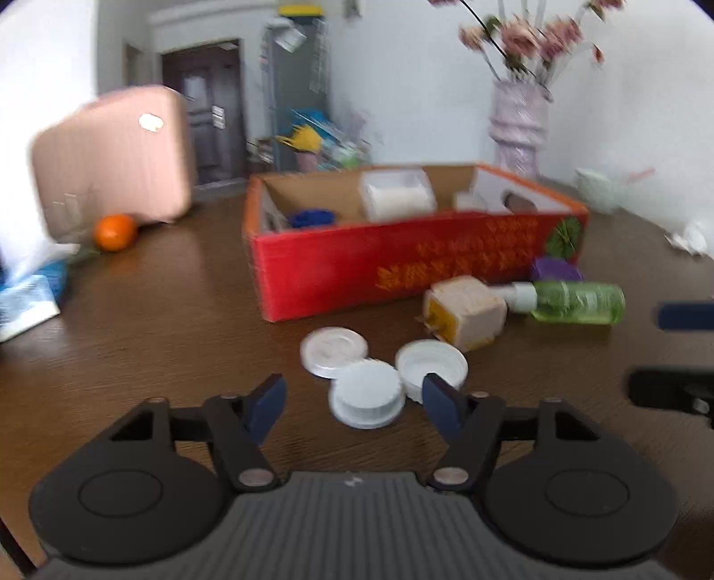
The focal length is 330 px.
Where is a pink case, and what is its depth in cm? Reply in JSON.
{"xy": [122, 155], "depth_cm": 39.1}
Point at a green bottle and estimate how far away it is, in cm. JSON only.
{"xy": [579, 303], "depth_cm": 21.3}
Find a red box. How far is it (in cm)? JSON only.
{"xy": [353, 263], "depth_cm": 23.4}
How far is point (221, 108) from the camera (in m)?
3.717
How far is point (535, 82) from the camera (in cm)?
51.8
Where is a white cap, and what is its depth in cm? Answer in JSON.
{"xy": [328, 351], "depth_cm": 20.5}
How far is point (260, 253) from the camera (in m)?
0.212
